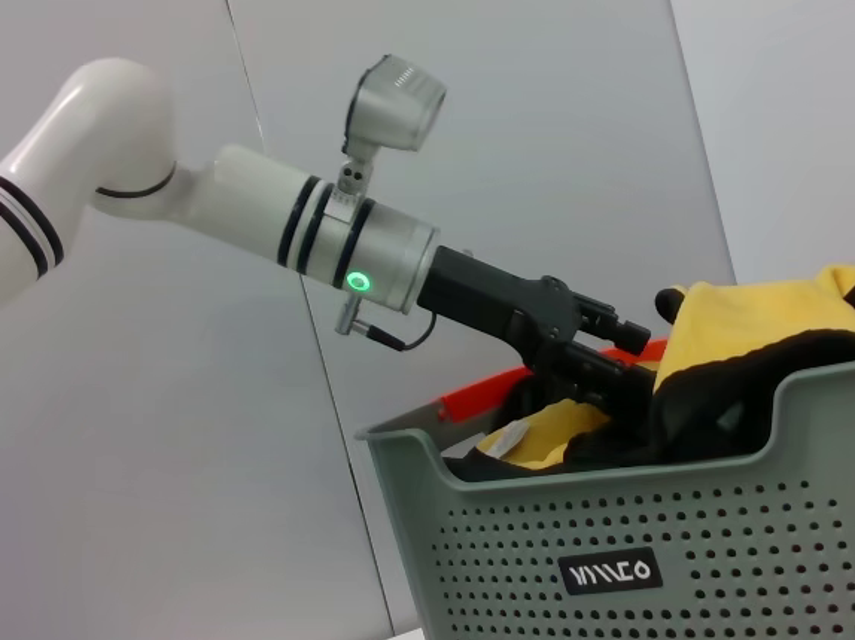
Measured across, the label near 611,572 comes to 2.1 cm.
